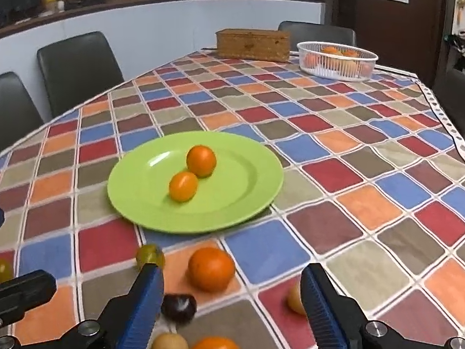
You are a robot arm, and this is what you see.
Q1. If a person carried the orange at <212, 269> to the green plate at <245, 182>, would they be moving it farther from the camera or closer to the camera?
A1. Farther.

Q2. Can you confirm whether the orange at <212, 269> is wider than 20 mm? Answer yes or no.
A2. Yes.

Q3. the move from the woven brown box at <234, 44> to the orange at <212, 269> in camera left/right, up/down, forward/back?
A3. Left 22 mm / down 566 mm / back 741 mm.

Q4. In the image, to move the orange at <212, 269> to the green plate at <245, 182>, is the direction down or up?
A4. Up.

